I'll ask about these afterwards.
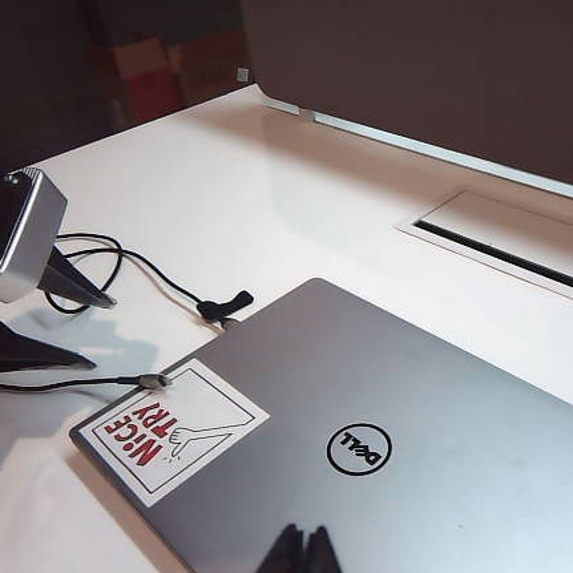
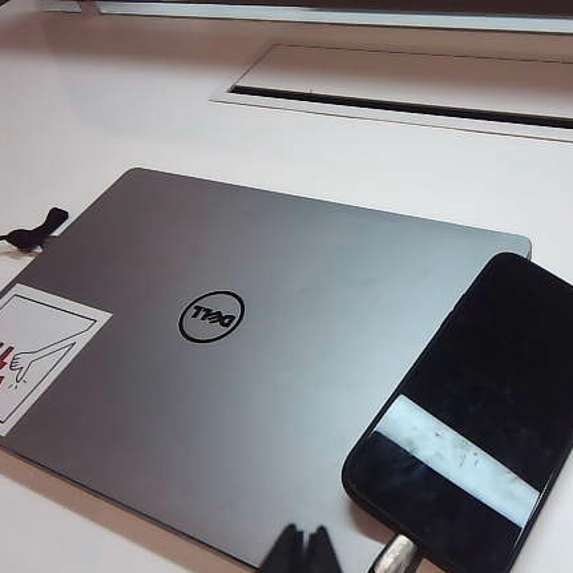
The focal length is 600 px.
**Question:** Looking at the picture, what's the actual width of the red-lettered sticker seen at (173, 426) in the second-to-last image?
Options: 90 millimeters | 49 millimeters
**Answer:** 90 millimeters

